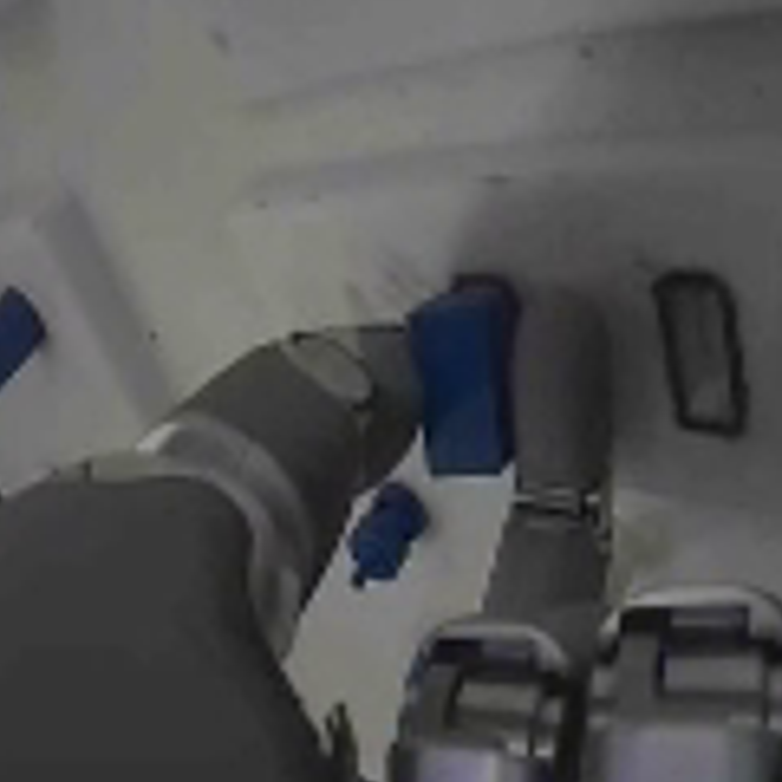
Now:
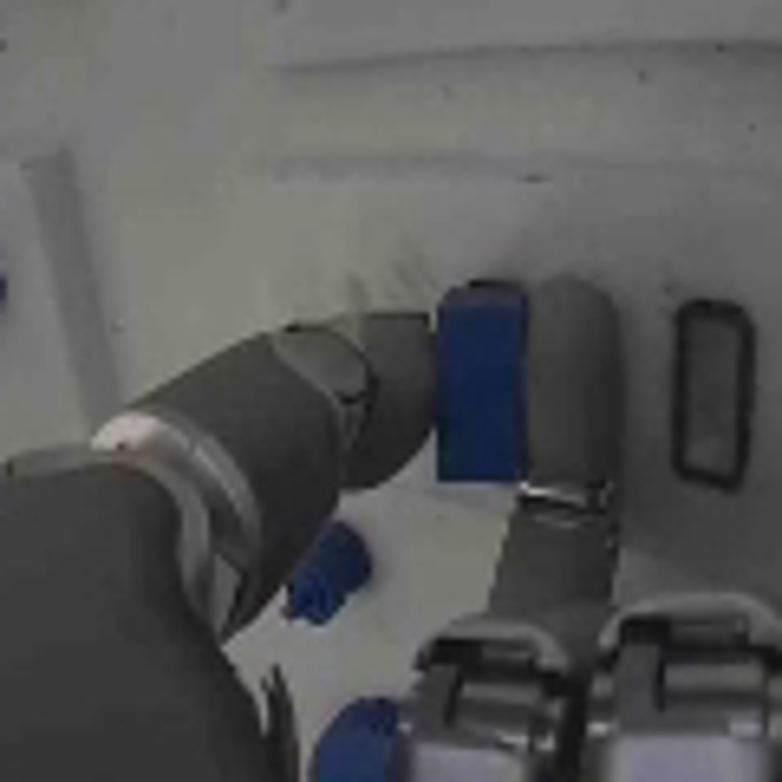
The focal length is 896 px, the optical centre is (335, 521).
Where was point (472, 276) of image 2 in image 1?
[457, 273]
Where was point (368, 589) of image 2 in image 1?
[429, 541]
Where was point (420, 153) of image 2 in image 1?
[390, 156]
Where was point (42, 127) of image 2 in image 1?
[45, 177]
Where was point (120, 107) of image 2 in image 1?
[110, 151]
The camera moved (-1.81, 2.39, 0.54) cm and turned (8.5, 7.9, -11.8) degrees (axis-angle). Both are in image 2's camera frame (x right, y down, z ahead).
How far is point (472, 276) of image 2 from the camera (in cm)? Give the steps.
Match in image 1: (457, 273)
Lens distortion: too large to triangulate
Estimated depth ≈ 14.3 cm
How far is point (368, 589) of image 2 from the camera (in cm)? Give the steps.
Match in image 1: (429, 541)
Lens distortion: too large to triangulate
Estimated depth ≈ 20.5 cm
